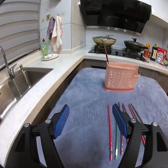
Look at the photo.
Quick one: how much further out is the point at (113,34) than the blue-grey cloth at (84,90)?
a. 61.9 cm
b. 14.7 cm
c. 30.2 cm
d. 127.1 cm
a. 61.9 cm
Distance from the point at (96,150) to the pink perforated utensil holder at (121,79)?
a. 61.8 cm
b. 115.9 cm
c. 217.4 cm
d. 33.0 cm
d. 33.0 cm
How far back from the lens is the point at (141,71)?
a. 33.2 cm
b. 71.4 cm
b. 71.4 cm
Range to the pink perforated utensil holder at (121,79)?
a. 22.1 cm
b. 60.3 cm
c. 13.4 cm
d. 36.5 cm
d. 36.5 cm
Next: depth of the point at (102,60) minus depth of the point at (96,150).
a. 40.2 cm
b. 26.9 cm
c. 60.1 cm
c. 60.1 cm
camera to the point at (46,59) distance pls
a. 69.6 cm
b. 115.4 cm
a. 69.6 cm
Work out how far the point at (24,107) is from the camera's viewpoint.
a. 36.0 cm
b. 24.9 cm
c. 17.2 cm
b. 24.9 cm
